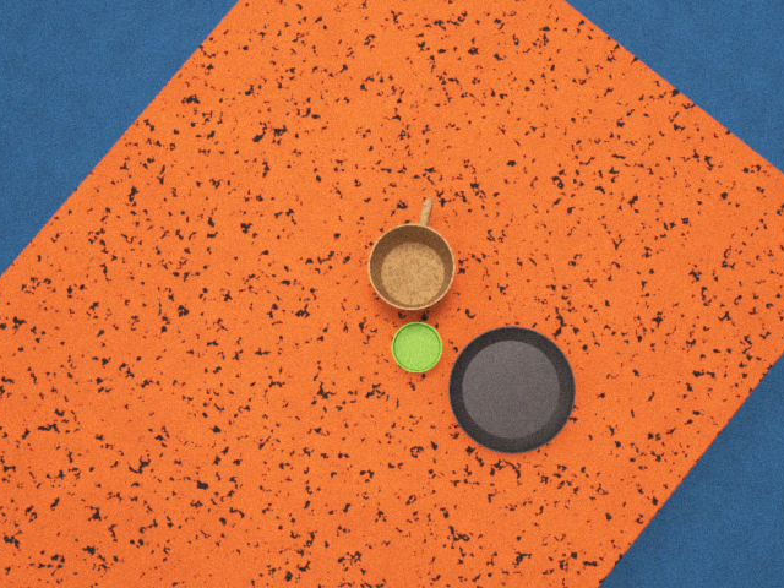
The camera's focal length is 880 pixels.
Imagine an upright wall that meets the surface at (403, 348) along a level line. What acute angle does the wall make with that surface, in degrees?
90
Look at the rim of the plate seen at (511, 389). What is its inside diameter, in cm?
14
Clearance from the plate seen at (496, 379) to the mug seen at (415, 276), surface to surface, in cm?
6
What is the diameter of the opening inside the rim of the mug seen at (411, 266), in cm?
9
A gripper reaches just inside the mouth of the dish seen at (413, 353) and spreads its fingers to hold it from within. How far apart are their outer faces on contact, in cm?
5
